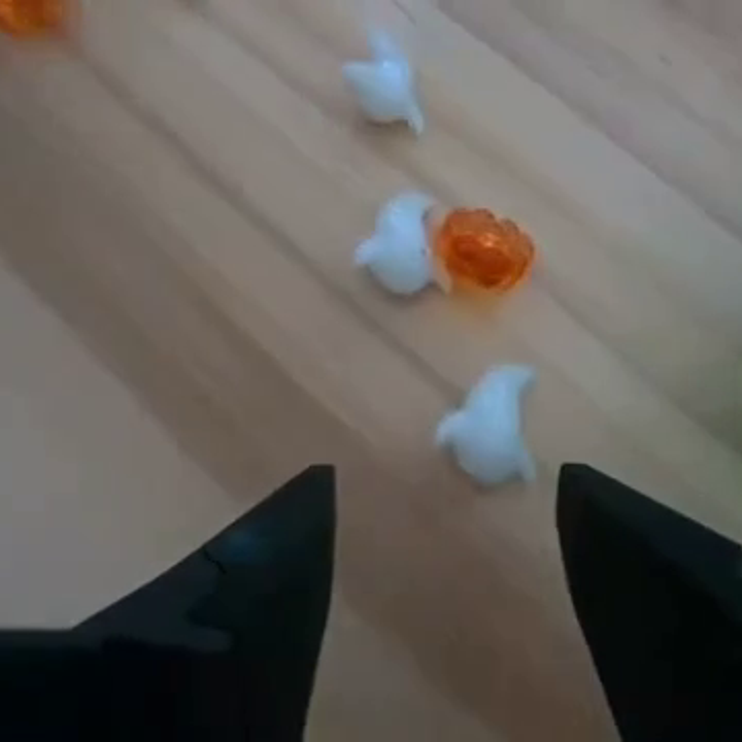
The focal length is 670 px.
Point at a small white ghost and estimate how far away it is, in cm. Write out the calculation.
Location: (479, 431)
Endpoints: (483, 376), (486, 485)
Size in the image = sqrt((486 - 483)**2 + (485 - 376)**2) = 109 px
Real size ~ 2.5 cm
Depth = focal length * real size / size in the image = 670 * 2.5 / 109 = 15.4 cm
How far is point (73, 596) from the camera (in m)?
0.13
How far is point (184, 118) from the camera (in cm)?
17.8
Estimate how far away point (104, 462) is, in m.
0.14
